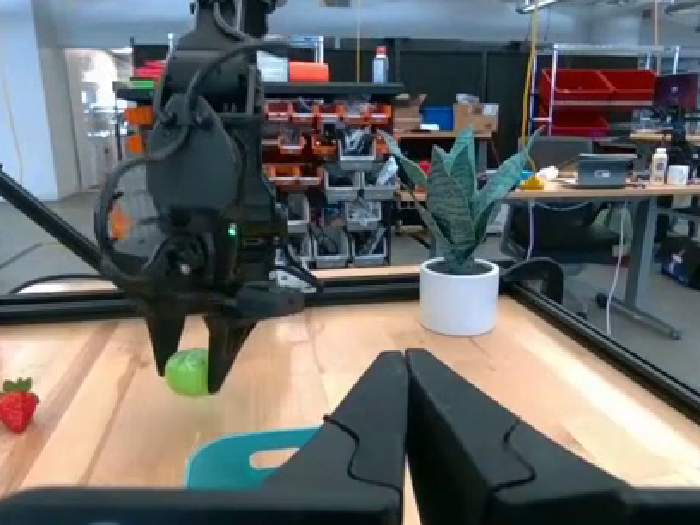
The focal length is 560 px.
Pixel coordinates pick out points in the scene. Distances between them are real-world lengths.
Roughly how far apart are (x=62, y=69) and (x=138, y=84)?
9.991ft

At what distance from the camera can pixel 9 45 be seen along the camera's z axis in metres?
4.778

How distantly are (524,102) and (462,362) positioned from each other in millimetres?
4468

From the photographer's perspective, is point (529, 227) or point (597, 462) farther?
point (529, 227)

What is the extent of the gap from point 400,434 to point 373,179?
233.5 cm

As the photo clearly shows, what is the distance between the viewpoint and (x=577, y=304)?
10.831 feet

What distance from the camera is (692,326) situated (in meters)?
2.981

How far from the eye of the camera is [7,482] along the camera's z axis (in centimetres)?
39.2

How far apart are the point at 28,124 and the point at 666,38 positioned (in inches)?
225.42

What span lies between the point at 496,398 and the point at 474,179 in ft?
0.831

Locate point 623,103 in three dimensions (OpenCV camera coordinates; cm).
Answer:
(228.7, -132.4, 464.7)

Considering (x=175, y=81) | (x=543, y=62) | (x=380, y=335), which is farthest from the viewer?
(x=543, y=62)

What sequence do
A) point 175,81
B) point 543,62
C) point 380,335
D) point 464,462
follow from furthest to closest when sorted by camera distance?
point 543,62 > point 380,335 > point 175,81 > point 464,462

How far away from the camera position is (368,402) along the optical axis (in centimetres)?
7.8

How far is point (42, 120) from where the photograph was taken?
194.23 inches

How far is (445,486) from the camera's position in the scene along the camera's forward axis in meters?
0.073

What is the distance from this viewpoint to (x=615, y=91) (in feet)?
15.290

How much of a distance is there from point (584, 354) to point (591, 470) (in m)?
0.593

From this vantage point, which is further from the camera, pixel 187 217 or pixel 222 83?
pixel 222 83

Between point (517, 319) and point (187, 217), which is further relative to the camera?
point (517, 319)

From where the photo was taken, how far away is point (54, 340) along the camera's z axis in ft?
2.129

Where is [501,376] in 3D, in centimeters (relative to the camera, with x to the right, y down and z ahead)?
(15.2, 11.5, 55.3)

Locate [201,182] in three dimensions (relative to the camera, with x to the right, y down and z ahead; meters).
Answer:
(-0.103, -0.055, 0.386)
